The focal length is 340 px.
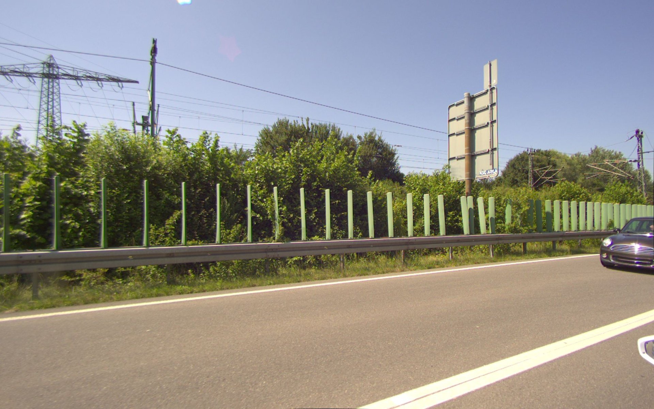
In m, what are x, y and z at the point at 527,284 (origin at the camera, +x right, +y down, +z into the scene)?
(3.96, 1.48, 6.71)

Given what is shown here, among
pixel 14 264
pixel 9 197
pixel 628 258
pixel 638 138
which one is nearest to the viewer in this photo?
pixel 14 264

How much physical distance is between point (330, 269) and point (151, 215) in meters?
4.78

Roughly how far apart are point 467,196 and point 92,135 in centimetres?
1102

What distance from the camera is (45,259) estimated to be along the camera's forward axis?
5.36 metres

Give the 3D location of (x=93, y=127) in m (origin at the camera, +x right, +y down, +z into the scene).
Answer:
(-5.52, -1.77, 7.84)

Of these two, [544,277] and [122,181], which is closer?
[544,277]

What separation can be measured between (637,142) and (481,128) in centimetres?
4240

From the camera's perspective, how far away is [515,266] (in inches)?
345

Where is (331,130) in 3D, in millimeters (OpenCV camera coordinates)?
(67, -2660, 12144)

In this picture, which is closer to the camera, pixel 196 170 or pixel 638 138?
pixel 196 170

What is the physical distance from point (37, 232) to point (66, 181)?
4.04ft

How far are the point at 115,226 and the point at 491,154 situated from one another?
479 inches

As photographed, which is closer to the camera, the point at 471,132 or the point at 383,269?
the point at 383,269

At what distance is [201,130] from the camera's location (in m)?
10.2

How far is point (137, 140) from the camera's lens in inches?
357

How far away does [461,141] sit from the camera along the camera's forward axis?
541 inches

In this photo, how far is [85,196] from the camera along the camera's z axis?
7.86m

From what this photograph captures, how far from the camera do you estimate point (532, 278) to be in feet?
24.2

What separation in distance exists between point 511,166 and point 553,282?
2879 inches

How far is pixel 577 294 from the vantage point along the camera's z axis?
6015 millimetres

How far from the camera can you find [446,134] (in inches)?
571

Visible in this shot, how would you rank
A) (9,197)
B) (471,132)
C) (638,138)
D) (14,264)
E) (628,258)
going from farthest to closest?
(638,138)
(471,132)
(628,258)
(9,197)
(14,264)
